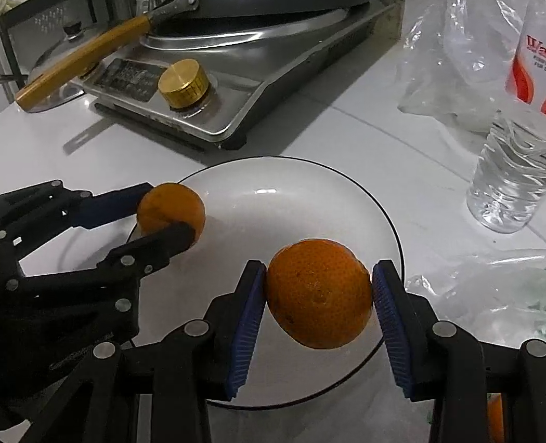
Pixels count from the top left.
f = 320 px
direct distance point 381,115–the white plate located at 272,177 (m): 0.163
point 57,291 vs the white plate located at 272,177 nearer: point 57,291
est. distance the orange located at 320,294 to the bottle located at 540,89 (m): 0.168
